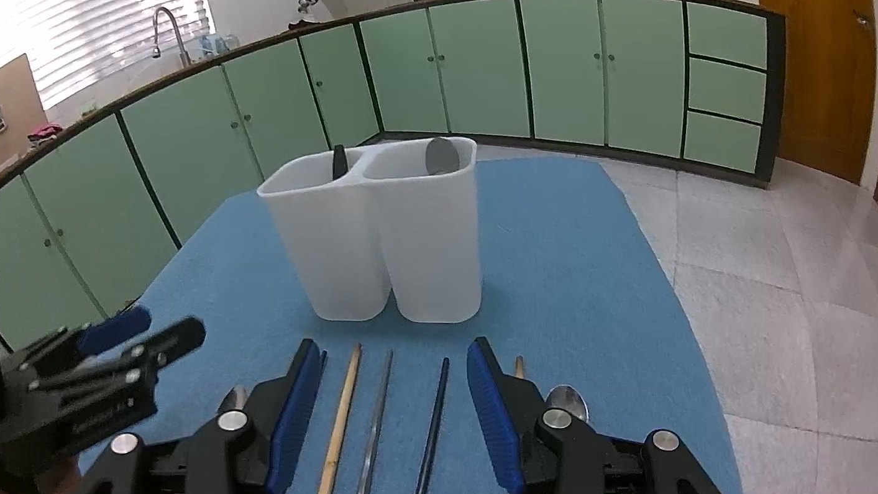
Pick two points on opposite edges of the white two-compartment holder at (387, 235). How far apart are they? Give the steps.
Real size ~ 13.7 cm
Edge pixels: (280, 236), (478, 229)
Apparent size = sqrt((478 - 280)**2 + (236 - 229)**2) = 198 px
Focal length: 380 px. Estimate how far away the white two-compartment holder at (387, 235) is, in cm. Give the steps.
Depth = focal length * real size / apparent size = 380 * 13.7 / 198 = 26.3 cm
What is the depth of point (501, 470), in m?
0.074
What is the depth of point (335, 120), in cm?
190.9
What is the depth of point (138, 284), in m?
1.273
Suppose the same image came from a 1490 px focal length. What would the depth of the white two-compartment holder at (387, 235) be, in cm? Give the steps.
Depth = focal length * real size / apparent size = 1490 * 13.7 / 198 = 103.1 cm
